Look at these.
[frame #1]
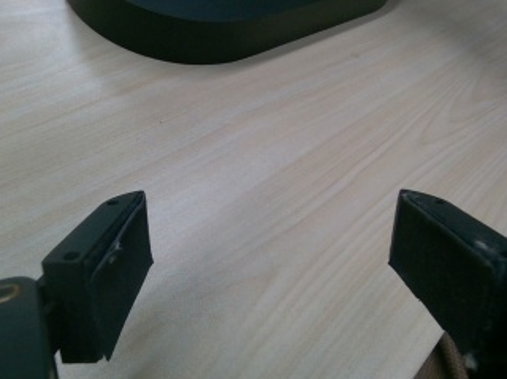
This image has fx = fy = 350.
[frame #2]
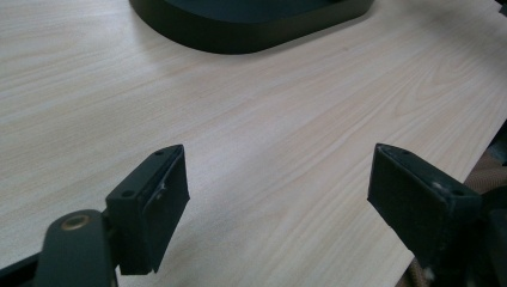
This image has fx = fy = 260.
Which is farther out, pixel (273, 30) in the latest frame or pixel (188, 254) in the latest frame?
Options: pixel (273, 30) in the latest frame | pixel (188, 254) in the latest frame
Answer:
pixel (273, 30) in the latest frame
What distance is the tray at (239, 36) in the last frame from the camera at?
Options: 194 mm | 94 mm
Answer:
194 mm
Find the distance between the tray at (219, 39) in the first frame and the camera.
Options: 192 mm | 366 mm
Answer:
192 mm
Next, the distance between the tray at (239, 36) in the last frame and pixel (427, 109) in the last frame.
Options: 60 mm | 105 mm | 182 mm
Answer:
182 mm
